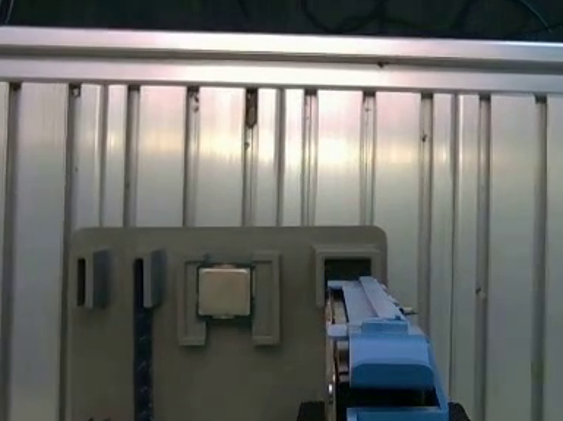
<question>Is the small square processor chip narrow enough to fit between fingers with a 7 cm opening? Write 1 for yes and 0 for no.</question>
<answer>1</answer>
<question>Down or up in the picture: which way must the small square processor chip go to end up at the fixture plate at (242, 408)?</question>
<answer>down</answer>
